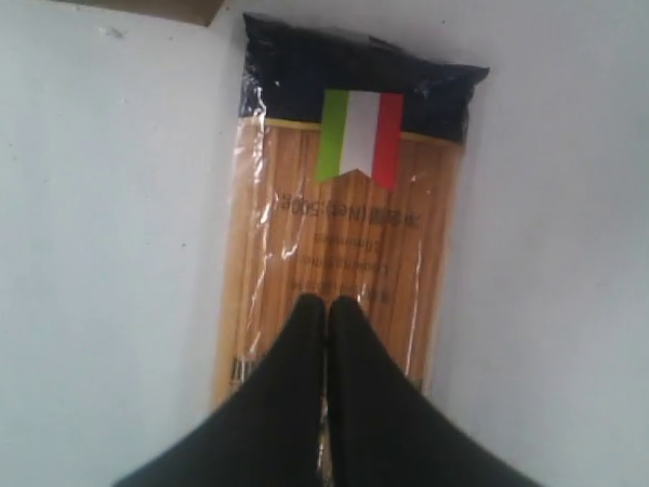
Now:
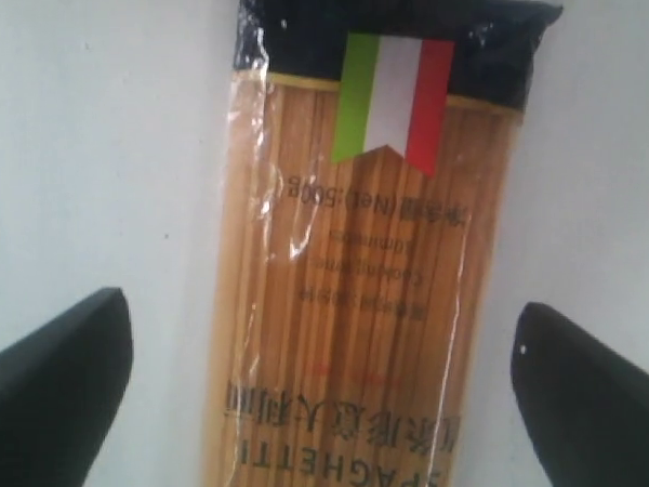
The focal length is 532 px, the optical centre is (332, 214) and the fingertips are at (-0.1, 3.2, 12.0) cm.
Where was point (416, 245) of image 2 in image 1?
[383, 243]
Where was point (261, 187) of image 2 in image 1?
[260, 203]
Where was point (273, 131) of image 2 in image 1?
[269, 161]
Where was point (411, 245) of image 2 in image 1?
[379, 243]
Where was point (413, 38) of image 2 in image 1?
[374, 92]
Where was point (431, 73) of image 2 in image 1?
[387, 116]
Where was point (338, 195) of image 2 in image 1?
[320, 207]
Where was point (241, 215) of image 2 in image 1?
[245, 226]
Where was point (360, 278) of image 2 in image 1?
[339, 271]
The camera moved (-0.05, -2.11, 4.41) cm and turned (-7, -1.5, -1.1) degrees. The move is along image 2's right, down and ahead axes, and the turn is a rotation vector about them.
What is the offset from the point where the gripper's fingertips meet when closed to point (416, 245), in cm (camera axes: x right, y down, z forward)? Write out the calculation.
Same point in image 1: (383, 243)
Lens distortion: small
Without the rotation = (383, 243) rotated by (7, 1.5, 1.1) degrees = (397, 179)
Shift in y = 179 - 245 = -66 px
Pixels from centre = 179 - 214 = -35 px
Depth = (focal length * move down - pixels from centre * move ahead) / shift = (532 * (-2.11) - (-35) * 4.41) / (-66) = (-1122.52 - (-154.35)) / (-66) = -968.17 / (-66) = 14.7 cm
Right of the camera = (x - centre x) * depth / focal length = (416 - 332) * 14.7 / 532 = 2.3 cm
Down from the camera = (y - centre y) * depth / focal length = (245 - 214) * 14.7 / 532 = 0.9 cm
From the fingertips = (right, down, depth) - fingertips = (2.3, 0.9, 14.7) - (-0.1, 3.2, 12.0) = (2.4, -2.3, 2.7) cm
Is that point where the fingertips would close? no
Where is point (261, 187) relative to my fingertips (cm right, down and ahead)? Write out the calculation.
Same point in image 1: (260, 203)
Lens distortion: small
Without the rotation = (260, 203) rotated by (7, 1.5, 1.1) degrees = (274, 136)
Shift in y = 136 - 187 = -51 px
Pixels from centre = 136 - 214 = -78 px
Depth = (focal length * move down - pixels from centre * move ahead) / shift = (532 * (-2.11) - (-78) * 4.41) / (-51) = (-1122.52 - (-343.98)) / (-51) = -778.54 / (-51) = 15.3 cm
Right of the camera = (x - centre x) * depth / focal length = (261 - 332) * 15.3 / 532 = -2.0 cm
Down from the camera = (y - centre y) * depth / focal length = (187 - 214) * 15.3 / 532 = -0.8 cm
From the fingertips = (right, down, depth) - fingertips = (-2.0, -0.8, 15.3) - (-0.1, 3.2, 12.0) = (-1.9, -4.0, 3.3) cm
Is that point where the fingertips would close? no
